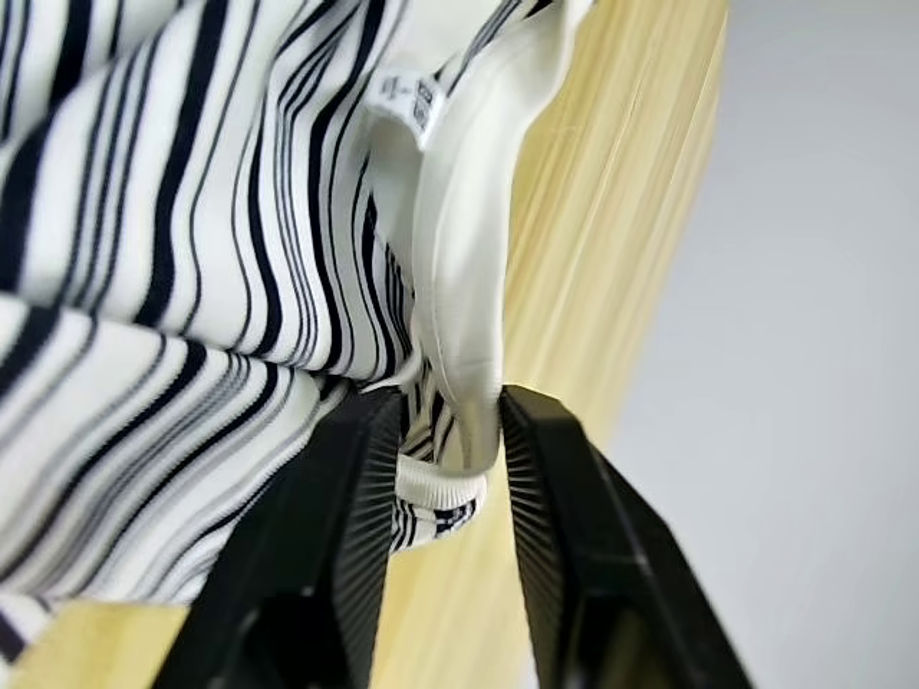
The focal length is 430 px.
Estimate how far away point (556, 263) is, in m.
0.287
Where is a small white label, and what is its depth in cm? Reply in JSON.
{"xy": [407, 96], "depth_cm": 10.3}
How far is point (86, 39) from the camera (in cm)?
7.1
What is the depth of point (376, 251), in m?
0.120
